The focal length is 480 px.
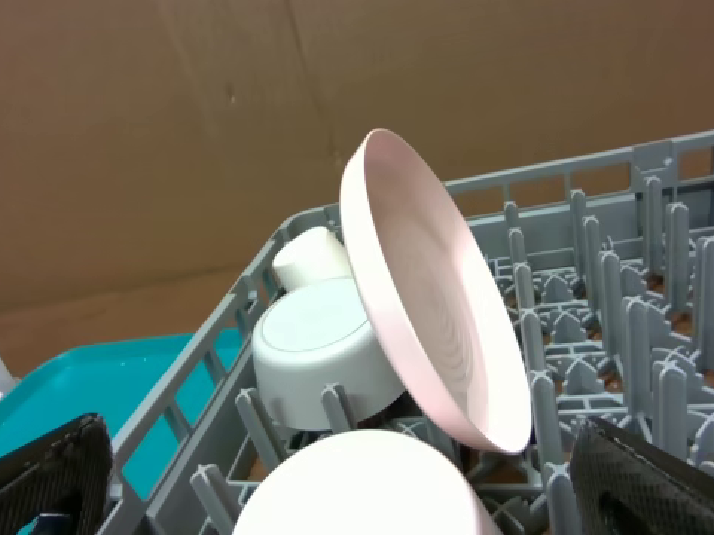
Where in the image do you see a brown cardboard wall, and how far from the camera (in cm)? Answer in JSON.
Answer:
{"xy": [92, 135], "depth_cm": 64.1}

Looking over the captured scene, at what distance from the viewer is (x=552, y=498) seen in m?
0.243

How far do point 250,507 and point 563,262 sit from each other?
1.204 feet

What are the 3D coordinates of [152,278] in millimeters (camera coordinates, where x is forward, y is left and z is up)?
(746, 322, -17)

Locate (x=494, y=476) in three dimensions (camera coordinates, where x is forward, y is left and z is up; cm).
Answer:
(27.7, -7.8, -11.9)

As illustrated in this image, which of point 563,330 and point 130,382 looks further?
point 130,382

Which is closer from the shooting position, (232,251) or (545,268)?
(545,268)

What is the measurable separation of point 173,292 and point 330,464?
1.812ft

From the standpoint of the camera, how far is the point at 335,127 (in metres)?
0.579

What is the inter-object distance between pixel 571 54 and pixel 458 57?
0.114 m

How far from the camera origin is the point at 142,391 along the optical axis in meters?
0.468

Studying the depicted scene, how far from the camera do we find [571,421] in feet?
0.951

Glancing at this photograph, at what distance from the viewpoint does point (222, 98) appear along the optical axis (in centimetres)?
58.5

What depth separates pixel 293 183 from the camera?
0.624m

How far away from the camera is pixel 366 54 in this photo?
0.533 m

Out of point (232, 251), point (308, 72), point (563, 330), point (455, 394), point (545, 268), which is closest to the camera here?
point (455, 394)

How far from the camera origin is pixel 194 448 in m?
0.286

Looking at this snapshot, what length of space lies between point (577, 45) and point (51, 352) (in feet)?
2.368
